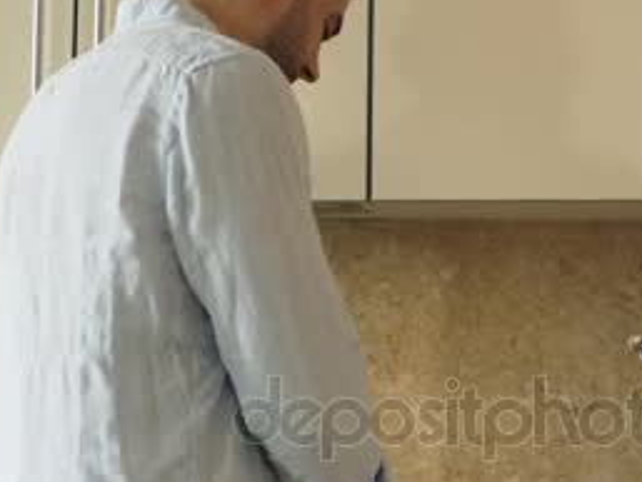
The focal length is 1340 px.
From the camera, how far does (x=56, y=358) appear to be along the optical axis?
1095 mm

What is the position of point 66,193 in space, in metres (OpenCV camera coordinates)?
(-0.20, -0.04, 1.10)

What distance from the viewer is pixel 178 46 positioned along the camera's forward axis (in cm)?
109

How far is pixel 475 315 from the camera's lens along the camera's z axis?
76.1 inches

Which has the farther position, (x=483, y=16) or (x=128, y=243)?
(x=483, y=16)

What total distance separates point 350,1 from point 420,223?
1.53ft

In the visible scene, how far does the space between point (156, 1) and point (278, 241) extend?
0.95ft

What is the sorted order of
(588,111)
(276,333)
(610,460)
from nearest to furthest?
1. (276,333)
2. (588,111)
3. (610,460)

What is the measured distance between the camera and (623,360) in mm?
1887

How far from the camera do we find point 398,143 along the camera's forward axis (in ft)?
5.31

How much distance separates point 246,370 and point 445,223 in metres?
0.94

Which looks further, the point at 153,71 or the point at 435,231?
the point at 435,231

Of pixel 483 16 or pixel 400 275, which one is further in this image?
pixel 400 275

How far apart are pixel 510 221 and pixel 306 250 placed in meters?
0.90

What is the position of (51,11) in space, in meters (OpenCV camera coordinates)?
(-0.33, -0.28, 1.71)

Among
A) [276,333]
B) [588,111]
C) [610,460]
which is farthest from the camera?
[610,460]

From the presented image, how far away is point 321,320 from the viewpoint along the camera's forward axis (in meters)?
1.07

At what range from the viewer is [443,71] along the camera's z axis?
161cm

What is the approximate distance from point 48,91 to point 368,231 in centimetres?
85

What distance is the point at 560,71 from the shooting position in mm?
1578

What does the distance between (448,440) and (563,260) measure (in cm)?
31

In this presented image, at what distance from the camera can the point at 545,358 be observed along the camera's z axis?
1.91 meters

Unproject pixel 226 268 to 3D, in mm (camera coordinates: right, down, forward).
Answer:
(-72, 21, 1041)
